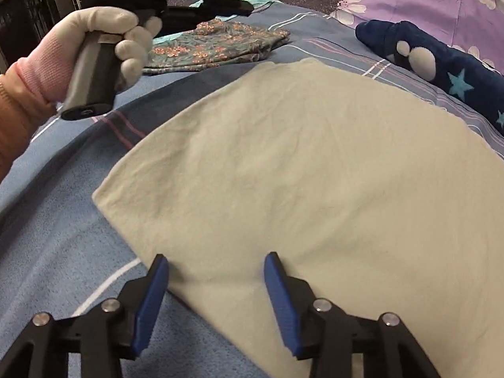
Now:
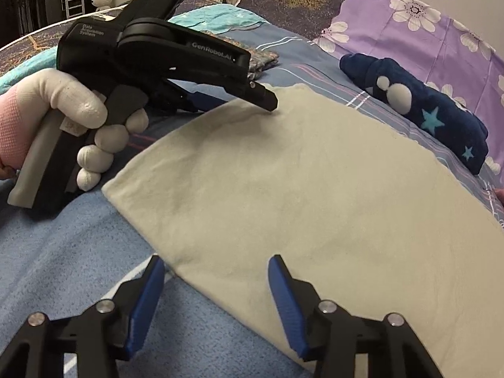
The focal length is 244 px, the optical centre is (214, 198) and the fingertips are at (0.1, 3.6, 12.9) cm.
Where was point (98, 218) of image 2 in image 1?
[88, 223]
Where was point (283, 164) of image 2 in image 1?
[278, 152]
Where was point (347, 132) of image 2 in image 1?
[360, 106]
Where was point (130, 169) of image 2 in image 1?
[113, 176]
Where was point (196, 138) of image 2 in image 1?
[182, 134]
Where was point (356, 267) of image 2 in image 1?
[363, 261]
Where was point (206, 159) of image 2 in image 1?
[191, 156]
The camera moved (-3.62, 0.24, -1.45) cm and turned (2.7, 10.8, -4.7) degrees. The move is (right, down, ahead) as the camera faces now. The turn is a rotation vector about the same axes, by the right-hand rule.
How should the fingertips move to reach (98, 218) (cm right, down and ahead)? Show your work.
In image 1: (88, 223)
Lens distortion: noticeable, but triangulation still works here
Without the rotation = (88, 223) rotated by (-2.7, -10.8, 4.7) degrees = (19, 225)
Disparity in x = 19 - 98 = -79 px
Pixels from centre = 19 - 214 = -195 px
Depth = (focal length * move right - pixels from centre * move ahead) / disparity = (244 * (-3.62) - (-195) * (-1.45)) / (-79) = (-883.28 - 282.75) / (-79) = -1166.03 / (-79) = 14.8 cm
Right of the camera ≈ -7.6 cm
Down from the camera ≈ 1.3 cm
From the fingertips = (right, down, depth) - fingertips = (-7.6, 1.3, 14.8) - (0.1, 3.6, 12.9) = (-7.7, -2.3, 1.9) cm
Would closing now pinch that exact spot? no
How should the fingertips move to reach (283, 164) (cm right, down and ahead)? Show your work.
In image 1: (278, 152)
Lens distortion: small
Without the rotation = (278, 152) rotated by (-2.7, -10.8, 4.7) degrees = (233, 168)
Disparity in x = 233 - 283 = -50 px
Pixels from centre = 233 - 214 = 19 px
Depth = (focal length * move right - pixels from centre * move ahead) / disparity = (244 * (-3.62) - 19 * (-1.45)) / (-50) = (-883.28 - (-27.55)) / (-50) = -855.73 / (-50) = 17.1 cm
Right of the camera ≈ 5.0 cm
Down from the camera ≈ -2.5 cm
From the fingertips = (right, down, depth) - fingertips = (5.0, -2.5, 17.1) - (0.1, 3.6, 12.9) = (4.9, -6.1, 4.2) cm
Would closing now pinch that exact spot? no
